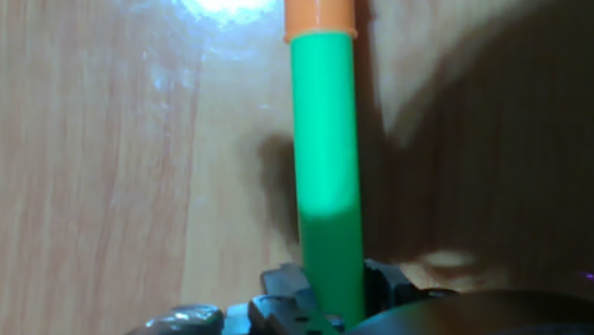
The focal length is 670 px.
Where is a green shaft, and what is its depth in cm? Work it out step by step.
Location: (320, 49)
Edge pixels: (320, 32), (335, 314)
Apparent span = √((335 - 320)² + (314 - 32)²) = 282 px
True span ≈ 7.6 cm
Distance = focal length × true span / apparent span = 670 × 7.6 / 282 = 18.1 cm
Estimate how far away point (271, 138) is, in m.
0.26
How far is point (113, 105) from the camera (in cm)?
27.0
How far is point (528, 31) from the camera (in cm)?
23.6
